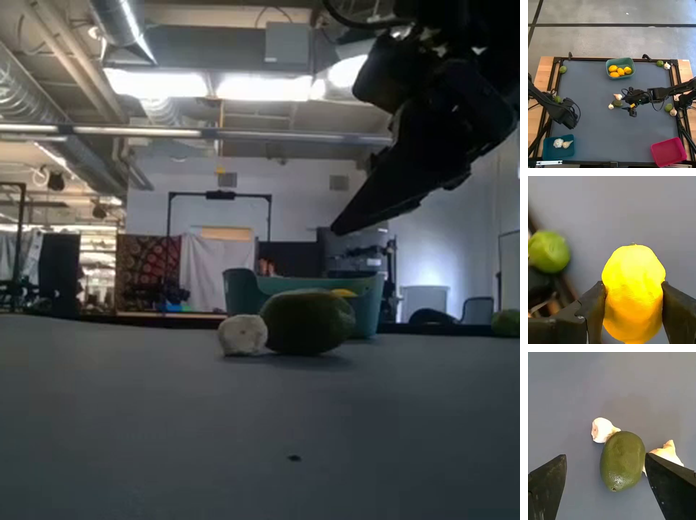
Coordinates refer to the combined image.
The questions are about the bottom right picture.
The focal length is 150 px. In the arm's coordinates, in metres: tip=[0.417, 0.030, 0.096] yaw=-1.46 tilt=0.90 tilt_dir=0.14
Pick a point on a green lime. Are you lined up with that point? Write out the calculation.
Green lime: pixel (622, 460)
Where the gripper would land if lowered vertically: (602, 483)
Error right in the picture ≈ 0.021 m
Error up in the picture ≈ 0.018 m
Picture right, in the arm's axes = (cos(yaw), sin(yaw)) = (cos(-1.46), sin(-1.46)) = (0.111, -0.994)
Picture up, in the arm's axes = (-sin(yaw), cos(yaw)) = (0.994, 0.111)
Move = error right * picture right + error up * picture up = 0.021 * (0.111, -0.994) + 0.018 * (0.994, 0.111) = (0.020, -0.019) m
Goal = tip + move = (0.417, 0.030) + (0.020, -0.019) = (0.437, 0.011) m
Length of the move = sqrt(0.020^2 + (-0.019)^2) = 0.028 m
Lined up (within 0.02 m)? 0.028 >= 0.02, so no
